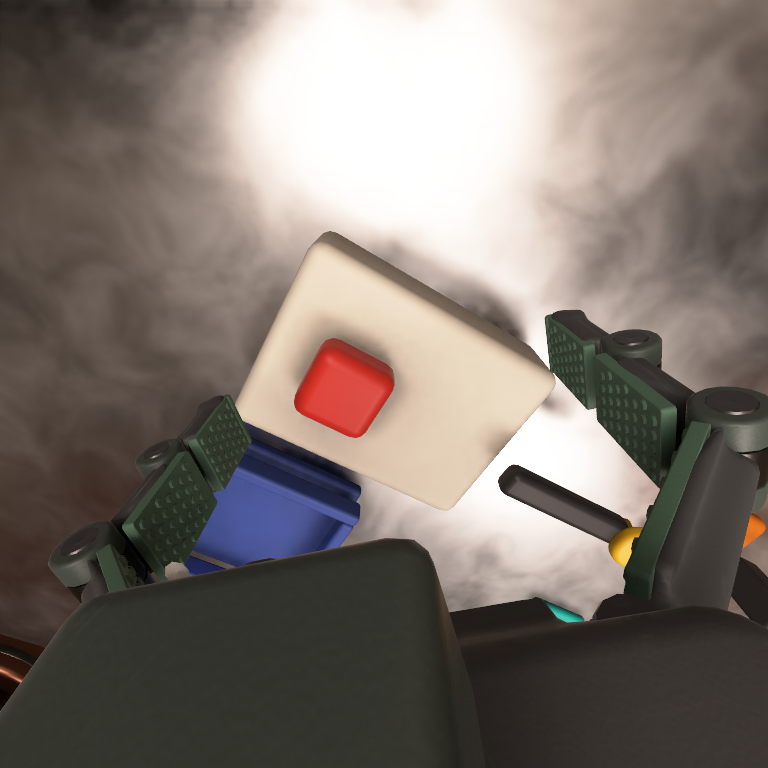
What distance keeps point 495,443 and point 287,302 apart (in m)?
0.148

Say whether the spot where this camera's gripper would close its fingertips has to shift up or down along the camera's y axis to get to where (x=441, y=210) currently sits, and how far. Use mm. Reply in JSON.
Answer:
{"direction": "up", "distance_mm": 104}

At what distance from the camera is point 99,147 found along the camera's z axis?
23.8cm

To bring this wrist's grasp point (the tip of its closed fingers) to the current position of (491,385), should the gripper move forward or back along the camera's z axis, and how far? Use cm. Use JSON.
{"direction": "forward", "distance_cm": 7.1}

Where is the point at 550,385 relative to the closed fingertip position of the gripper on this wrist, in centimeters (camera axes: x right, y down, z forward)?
(9.4, 0.0, 7.2)

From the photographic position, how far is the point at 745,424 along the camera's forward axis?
85 millimetres

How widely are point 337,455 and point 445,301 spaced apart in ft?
0.379

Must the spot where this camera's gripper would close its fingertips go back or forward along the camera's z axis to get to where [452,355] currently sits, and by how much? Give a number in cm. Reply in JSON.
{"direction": "forward", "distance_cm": 6.2}

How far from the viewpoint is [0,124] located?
0.766ft

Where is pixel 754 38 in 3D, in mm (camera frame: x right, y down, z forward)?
(188, -175, 215)

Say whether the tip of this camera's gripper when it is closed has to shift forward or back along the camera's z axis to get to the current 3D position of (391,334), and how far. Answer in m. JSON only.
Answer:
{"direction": "forward", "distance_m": 0.057}

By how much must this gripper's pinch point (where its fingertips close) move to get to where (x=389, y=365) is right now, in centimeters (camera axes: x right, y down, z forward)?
(0.2, -1.1, 6.5)

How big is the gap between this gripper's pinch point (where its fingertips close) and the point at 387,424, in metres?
0.086

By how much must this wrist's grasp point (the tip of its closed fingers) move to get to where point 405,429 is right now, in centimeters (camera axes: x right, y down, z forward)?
(1.2, 2.7, 8.4)

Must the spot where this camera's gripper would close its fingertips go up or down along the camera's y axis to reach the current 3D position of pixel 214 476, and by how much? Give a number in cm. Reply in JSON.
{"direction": "down", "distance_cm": 3.3}

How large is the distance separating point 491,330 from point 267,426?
14.7 cm

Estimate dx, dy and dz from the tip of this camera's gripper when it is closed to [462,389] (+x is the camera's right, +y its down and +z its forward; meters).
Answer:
(0.044, 0.002, 0.072)

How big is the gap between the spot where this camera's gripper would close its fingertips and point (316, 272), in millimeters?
80

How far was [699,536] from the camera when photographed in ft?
0.238

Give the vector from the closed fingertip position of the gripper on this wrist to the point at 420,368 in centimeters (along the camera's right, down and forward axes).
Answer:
(1.9, -1.0, 6.6)
